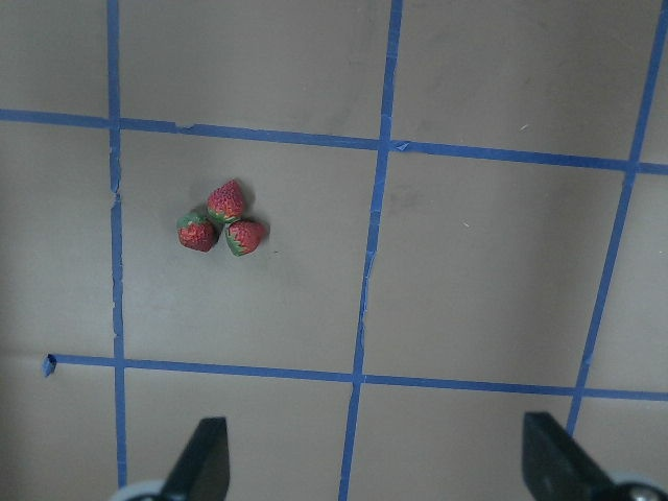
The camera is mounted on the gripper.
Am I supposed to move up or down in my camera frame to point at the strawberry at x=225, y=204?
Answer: up
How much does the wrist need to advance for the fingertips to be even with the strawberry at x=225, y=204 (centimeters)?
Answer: 27.6 cm
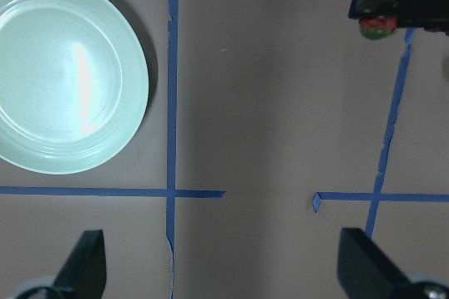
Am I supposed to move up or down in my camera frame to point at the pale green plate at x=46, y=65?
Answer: up
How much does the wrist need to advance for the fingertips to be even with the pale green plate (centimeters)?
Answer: 25.4 cm
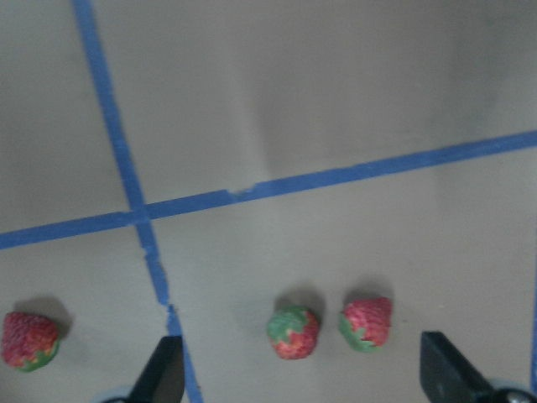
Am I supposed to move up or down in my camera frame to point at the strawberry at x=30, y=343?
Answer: down
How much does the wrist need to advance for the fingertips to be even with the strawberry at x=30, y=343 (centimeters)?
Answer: 6.6 cm
